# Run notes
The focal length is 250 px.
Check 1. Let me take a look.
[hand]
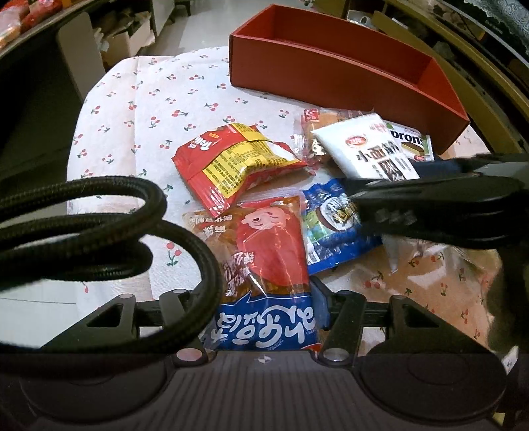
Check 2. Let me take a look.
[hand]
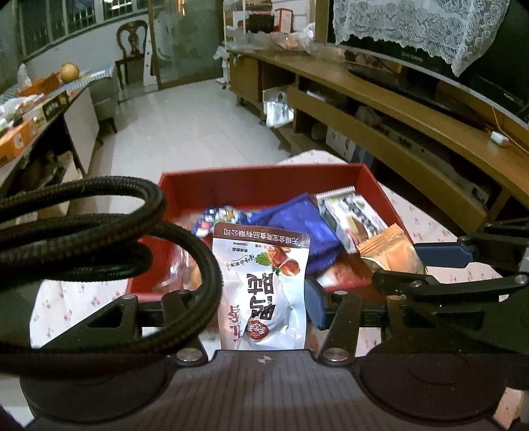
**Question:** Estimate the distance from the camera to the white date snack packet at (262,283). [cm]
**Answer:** 14.8 cm

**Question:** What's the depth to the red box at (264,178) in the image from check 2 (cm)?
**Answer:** 33.5 cm

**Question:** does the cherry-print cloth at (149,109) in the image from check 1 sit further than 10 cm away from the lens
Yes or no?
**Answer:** yes

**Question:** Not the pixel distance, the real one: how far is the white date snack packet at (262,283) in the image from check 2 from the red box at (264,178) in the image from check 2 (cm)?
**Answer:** 20.8 cm

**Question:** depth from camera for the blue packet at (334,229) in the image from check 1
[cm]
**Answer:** 17.3 cm

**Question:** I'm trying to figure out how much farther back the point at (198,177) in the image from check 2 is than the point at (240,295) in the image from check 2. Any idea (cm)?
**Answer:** 18.2 cm

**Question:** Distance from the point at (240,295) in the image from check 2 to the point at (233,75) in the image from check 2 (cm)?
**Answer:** 155.8 cm

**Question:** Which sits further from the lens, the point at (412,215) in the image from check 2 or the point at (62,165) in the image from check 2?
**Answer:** the point at (62,165) in the image from check 2

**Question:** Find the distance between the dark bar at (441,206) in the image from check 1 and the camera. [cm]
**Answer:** 8.1 cm

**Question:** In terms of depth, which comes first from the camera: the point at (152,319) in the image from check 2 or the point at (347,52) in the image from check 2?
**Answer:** the point at (152,319) in the image from check 2

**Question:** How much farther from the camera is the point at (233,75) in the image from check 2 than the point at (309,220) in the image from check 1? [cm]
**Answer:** 120.4 cm

